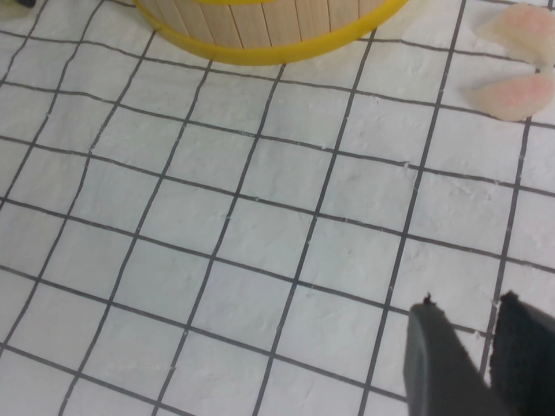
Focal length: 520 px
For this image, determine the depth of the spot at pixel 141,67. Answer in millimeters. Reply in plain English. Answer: From the look of it, the spot at pixel 141,67 is 359mm from the camera.
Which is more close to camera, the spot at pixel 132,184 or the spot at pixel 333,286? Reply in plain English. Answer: Comparing how far the spot at pixel 132,184 and the spot at pixel 333,286 are from the camera, the nearer is the spot at pixel 333,286.
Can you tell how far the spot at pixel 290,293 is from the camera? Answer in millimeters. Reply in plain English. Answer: The camera's distance to the spot at pixel 290,293 comes out to 280mm.
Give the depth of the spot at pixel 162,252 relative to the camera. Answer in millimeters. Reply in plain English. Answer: The spot at pixel 162,252 lies at roughly 303mm from the camera.
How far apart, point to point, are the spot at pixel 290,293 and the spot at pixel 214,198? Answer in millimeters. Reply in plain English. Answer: The spot at pixel 290,293 and the spot at pixel 214,198 sit about 74mm from each other.
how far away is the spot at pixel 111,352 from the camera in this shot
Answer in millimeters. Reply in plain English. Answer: The spot at pixel 111,352 appears at a camera distance of 284mm.
